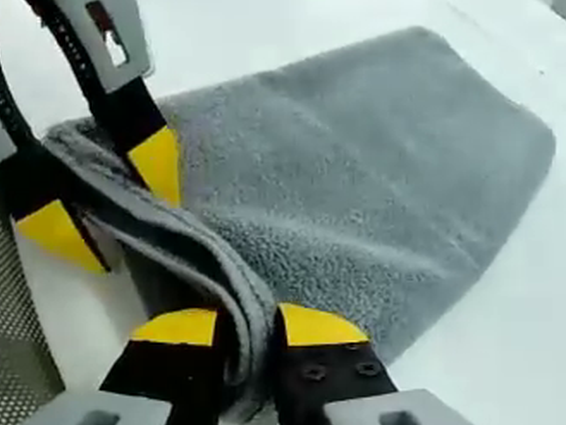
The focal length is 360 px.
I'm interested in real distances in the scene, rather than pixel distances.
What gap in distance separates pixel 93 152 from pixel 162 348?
10.5cm

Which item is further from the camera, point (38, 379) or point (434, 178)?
point (434, 178)

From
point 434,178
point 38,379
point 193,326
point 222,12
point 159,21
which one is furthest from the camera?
point 222,12

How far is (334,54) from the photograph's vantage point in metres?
0.261

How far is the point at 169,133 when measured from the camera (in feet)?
0.456

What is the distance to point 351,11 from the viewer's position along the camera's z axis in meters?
0.345

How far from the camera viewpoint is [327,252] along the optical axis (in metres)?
0.170

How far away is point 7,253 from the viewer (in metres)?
0.146

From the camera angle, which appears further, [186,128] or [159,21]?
[159,21]

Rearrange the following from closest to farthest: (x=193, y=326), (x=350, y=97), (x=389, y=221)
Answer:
(x=193, y=326)
(x=389, y=221)
(x=350, y=97)

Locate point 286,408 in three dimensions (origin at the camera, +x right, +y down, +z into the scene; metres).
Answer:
(0.002, 0.043, 0.071)

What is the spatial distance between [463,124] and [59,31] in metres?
0.275

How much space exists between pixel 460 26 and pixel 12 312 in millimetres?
537

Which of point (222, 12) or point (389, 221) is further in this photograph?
point (222, 12)

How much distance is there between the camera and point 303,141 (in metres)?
0.208

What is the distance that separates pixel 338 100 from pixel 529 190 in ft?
0.579

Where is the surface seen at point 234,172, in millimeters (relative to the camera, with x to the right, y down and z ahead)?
(-25, -20, 187)

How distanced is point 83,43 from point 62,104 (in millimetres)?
127

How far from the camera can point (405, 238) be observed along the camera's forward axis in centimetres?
18.8

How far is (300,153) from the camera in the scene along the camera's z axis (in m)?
0.202

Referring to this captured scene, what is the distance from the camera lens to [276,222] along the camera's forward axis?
17.4cm

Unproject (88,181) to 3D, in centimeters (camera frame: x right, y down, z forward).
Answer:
(-8.3, -1.1, 14.0)

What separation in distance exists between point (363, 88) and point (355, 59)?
3.3cm
